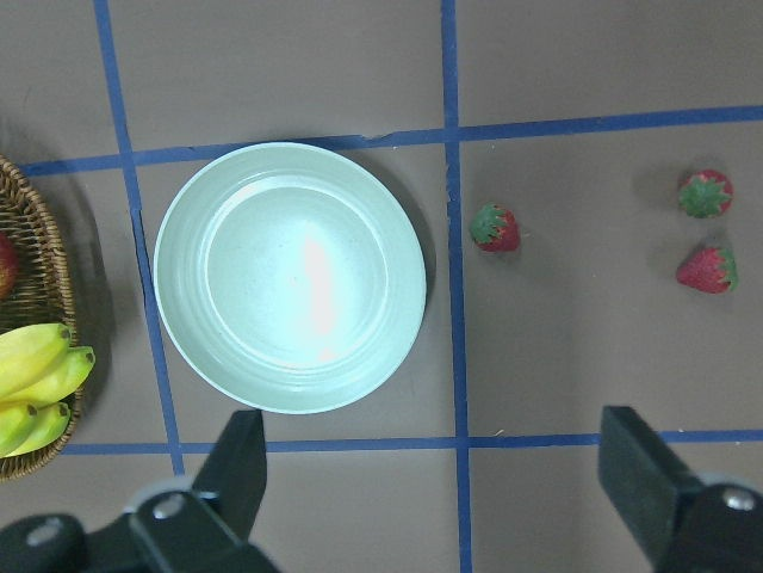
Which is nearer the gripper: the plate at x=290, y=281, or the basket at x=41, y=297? plate
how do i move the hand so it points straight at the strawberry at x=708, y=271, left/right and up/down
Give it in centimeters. right by 19, up by 0
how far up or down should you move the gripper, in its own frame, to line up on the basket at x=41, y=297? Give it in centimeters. down by 3
